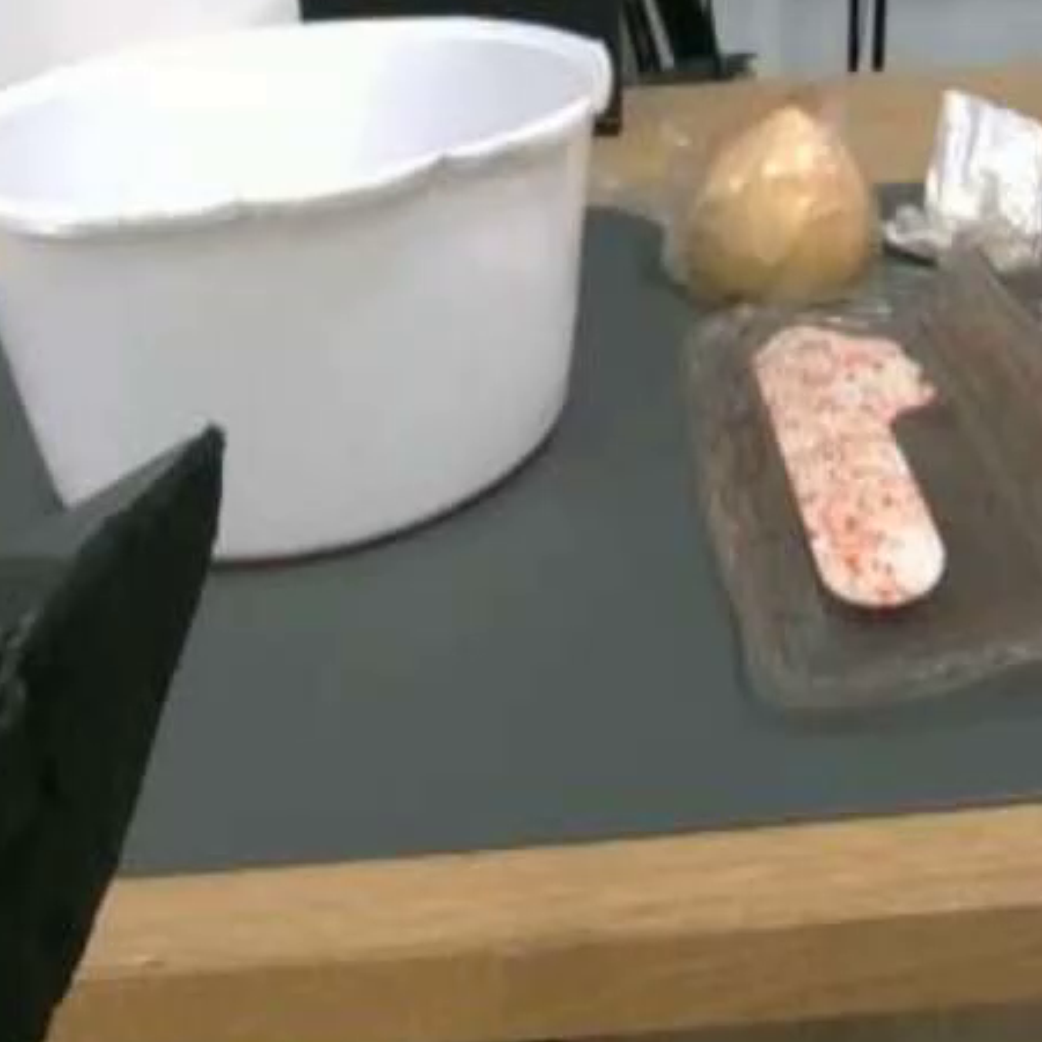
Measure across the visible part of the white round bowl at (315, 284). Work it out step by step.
Physical size ≈ 17.6 cm
Opposite edges: (0, 339), (580, 238)
Size in the image = √((580 − 0)² + (339 − 238)²) = 589 px
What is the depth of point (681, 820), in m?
0.26
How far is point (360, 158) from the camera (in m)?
0.48
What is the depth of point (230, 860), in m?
0.26
